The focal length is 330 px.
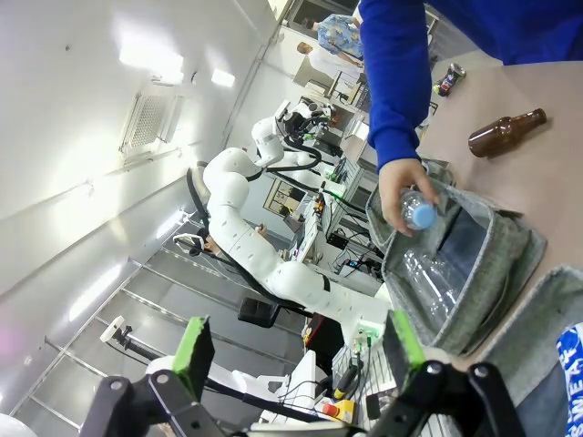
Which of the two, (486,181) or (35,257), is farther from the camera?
(35,257)

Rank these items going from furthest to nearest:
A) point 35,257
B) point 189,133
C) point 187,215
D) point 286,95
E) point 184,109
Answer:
point 286,95, point 187,215, point 189,133, point 184,109, point 35,257

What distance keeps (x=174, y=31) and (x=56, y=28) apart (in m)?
1.426

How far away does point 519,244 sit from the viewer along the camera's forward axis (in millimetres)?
359

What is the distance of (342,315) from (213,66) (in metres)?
3.759

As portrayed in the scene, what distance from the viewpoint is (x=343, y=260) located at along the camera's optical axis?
2.577 meters

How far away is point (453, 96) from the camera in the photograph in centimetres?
85.1

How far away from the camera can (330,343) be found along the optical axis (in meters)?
2.145

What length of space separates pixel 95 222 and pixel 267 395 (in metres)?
2.497

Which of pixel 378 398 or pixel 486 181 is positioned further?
pixel 378 398

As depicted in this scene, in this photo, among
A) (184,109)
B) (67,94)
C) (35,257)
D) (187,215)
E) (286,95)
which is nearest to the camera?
(67,94)

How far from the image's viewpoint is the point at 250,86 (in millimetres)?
5410

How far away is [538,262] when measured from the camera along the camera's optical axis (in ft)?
1.182

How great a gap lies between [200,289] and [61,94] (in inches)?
118.87

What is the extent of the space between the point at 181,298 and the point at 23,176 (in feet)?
8.474

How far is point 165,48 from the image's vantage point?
2643 mm

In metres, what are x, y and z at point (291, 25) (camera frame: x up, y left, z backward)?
(3.533, 0.009, -5.059)

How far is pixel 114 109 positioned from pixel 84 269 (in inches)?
61.80

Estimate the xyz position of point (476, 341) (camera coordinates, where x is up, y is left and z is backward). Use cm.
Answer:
(-17.3, -27.2, -41.0)

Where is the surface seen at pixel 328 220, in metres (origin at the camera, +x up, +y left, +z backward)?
(0.032, -0.280, -2.545)

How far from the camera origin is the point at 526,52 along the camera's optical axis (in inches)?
20.10

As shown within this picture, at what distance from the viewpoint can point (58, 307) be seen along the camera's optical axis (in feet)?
8.111

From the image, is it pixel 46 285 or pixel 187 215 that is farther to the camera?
pixel 187 215
